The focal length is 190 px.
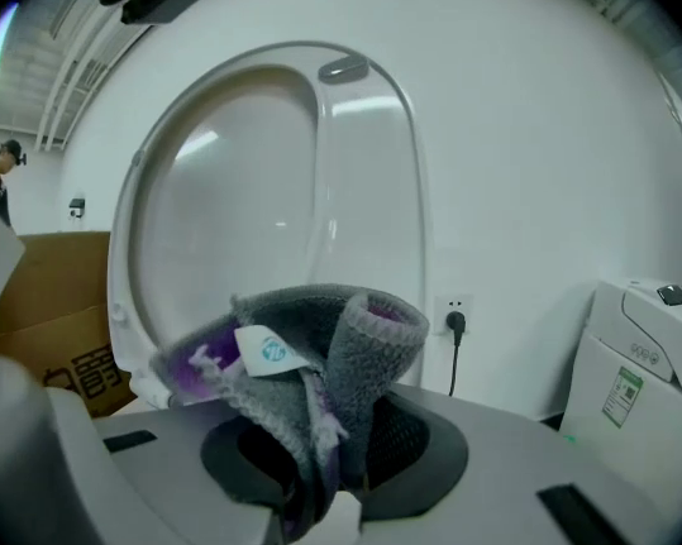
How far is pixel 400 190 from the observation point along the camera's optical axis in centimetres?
32.9

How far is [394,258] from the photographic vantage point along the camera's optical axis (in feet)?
1.088

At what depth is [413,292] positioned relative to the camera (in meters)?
0.334

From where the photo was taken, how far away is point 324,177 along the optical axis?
329 mm

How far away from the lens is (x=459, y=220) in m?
0.320

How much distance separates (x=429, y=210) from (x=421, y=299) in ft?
0.538

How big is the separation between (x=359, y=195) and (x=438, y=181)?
151 mm

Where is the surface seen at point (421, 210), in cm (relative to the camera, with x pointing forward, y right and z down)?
(32.7, 14.7, -11.5)

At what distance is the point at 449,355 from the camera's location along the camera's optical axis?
13.11 inches

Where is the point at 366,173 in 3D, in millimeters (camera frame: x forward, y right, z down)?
(334, 47, -184)

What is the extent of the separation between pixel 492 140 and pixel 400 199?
0.252 m

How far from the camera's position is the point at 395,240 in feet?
1.086

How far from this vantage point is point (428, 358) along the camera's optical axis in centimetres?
33.6

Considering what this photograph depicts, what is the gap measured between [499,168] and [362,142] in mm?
282
